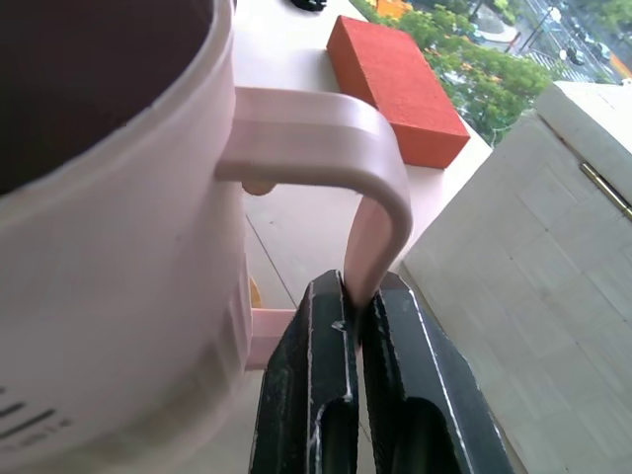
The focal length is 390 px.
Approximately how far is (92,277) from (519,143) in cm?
22.4

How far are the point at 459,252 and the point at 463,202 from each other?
0.033 meters

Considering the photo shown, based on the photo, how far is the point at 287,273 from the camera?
292mm

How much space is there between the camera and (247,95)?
65 millimetres

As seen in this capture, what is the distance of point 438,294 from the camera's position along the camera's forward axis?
28.5 cm

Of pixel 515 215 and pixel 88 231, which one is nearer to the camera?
pixel 88 231

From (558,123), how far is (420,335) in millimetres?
183

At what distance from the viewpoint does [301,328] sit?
7.0 cm

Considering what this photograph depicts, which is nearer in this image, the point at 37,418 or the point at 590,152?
the point at 37,418

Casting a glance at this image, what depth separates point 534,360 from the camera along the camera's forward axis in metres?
0.223

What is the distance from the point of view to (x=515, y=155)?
0.216m

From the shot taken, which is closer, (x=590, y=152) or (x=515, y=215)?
(x=590, y=152)

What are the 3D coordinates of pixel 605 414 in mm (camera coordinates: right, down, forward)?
(147, 88, 192)

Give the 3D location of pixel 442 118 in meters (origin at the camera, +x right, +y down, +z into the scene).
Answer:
(0.131, -0.117, 0.384)

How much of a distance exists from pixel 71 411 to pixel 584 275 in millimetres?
216

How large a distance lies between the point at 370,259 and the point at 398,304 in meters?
0.010

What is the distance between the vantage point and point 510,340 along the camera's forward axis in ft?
0.773

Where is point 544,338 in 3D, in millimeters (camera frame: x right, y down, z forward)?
(130, 56, 214)

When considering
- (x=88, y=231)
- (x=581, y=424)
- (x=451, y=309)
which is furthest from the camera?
(x=451, y=309)

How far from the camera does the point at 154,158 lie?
0.161ft

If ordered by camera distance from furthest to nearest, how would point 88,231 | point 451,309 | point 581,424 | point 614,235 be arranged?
point 451,309 → point 581,424 → point 614,235 → point 88,231

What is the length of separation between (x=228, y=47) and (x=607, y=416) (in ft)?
0.787

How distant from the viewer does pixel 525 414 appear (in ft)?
0.771
